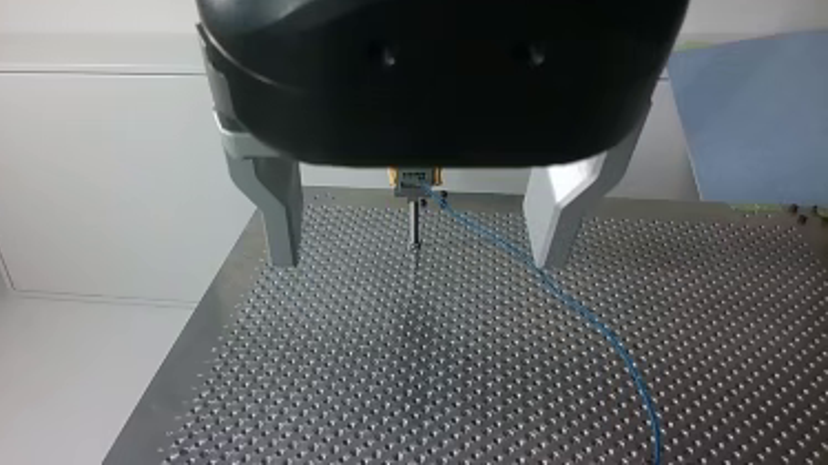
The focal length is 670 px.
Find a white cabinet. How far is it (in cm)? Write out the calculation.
Position in the image: (89, 189)
Endpoints: (51, 34), (140, 298)
Size in the image = √((140 - 51)² + (298 - 34)²) = 279 px
Real size ≈ 74.8 cm
Depth = focal length · real size / size in the image = 670 · 74.8 / 279 = 179.6 cm
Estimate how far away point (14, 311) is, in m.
1.931
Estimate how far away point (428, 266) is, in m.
0.879
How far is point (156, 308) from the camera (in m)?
1.913
